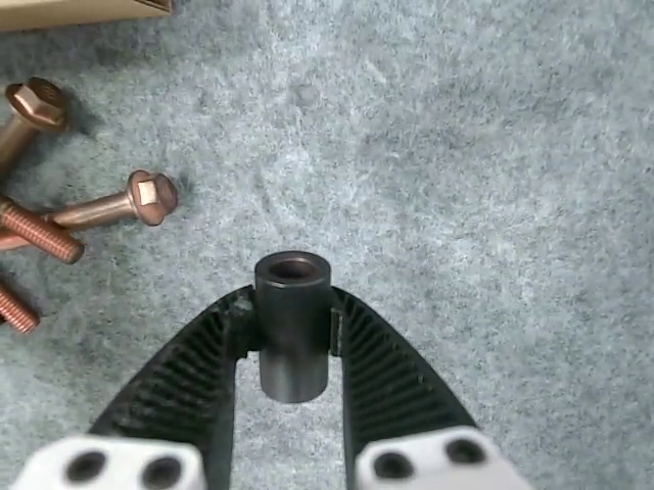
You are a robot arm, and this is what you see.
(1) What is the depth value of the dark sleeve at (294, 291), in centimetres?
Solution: 11.5 cm.
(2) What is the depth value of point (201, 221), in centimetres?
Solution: 17.4 cm.
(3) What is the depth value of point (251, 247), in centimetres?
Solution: 17.7 cm.
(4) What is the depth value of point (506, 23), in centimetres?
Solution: 14.9 cm.
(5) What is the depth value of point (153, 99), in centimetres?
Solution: 16.0 cm.
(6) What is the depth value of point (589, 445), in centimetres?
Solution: 20.4 cm.
